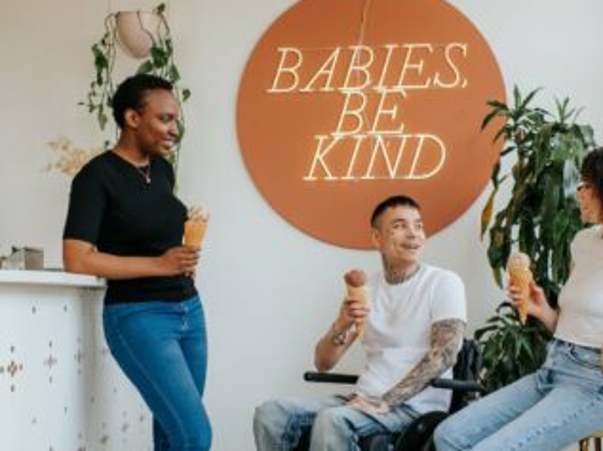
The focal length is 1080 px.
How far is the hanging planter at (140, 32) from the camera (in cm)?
452.3
